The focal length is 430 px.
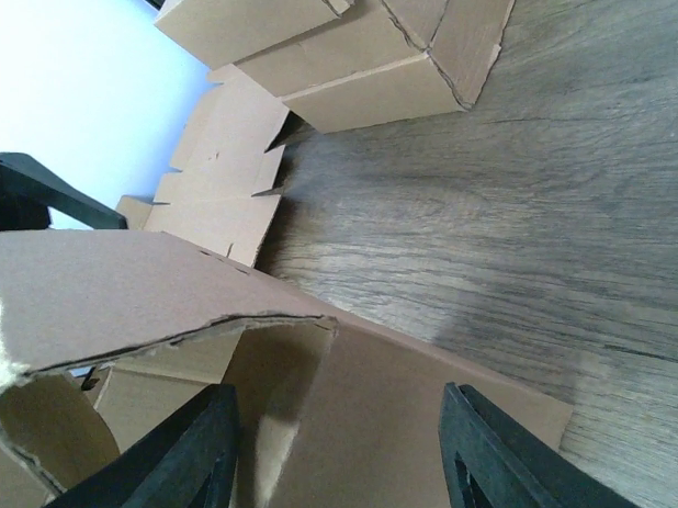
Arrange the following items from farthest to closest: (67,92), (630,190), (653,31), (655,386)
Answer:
(67,92)
(653,31)
(630,190)
(655,386)

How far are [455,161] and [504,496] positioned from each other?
0.28m

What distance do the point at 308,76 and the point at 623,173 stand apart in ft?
0.82

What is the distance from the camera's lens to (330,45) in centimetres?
31.7

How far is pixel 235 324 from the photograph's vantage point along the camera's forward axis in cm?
7.7

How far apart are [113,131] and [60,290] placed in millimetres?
778

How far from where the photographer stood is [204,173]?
647mm

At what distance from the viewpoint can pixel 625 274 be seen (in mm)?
215

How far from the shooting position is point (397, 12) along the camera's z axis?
27.0 cm

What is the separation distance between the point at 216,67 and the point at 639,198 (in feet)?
1.12

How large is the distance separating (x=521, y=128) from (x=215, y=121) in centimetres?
53.8

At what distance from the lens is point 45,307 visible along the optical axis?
0.225 feet

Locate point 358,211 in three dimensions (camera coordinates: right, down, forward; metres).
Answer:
(0.017, -0.037, 0.375)

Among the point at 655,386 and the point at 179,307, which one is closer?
the point at 179,307

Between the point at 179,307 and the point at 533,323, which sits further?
the point at 533,323

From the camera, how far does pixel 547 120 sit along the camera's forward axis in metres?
0.28

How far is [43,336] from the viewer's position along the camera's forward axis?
0.197ft

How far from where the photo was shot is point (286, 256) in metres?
0.42

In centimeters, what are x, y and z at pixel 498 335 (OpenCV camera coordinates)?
(9.2, 4.7, 24.8)

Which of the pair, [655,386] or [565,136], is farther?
[565,136]

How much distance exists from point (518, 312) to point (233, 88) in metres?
0.62

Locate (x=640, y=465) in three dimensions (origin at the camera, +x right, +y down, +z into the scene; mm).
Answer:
(129, 91, 184)

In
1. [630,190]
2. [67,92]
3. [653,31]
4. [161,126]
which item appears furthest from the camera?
[161,126]
